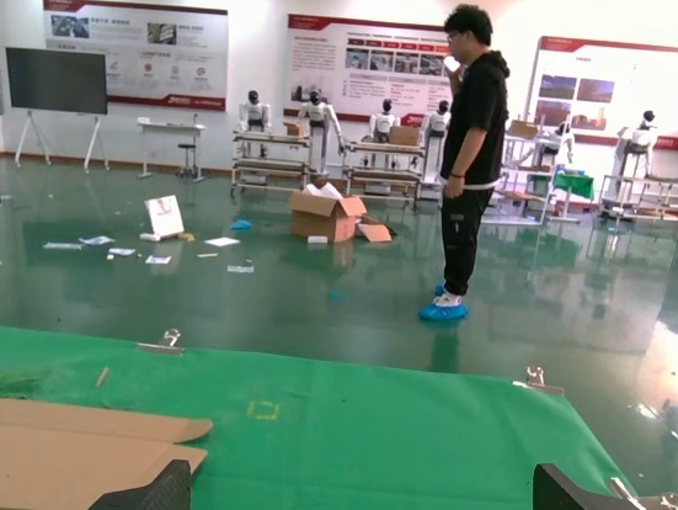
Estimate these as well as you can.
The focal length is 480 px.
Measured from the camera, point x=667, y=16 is 6.96 meters away.
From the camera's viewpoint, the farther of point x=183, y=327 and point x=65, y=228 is point x=65, y=228.
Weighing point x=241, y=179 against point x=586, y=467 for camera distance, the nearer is point x=586, y=467.
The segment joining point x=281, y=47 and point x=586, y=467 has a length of 7.86 meters.
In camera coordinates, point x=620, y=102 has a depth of 7.12 meters.
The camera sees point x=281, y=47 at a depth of 7.52 meters.
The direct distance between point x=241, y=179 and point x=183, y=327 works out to 4.94 meters.
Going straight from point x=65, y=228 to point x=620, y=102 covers 7.44 meters.
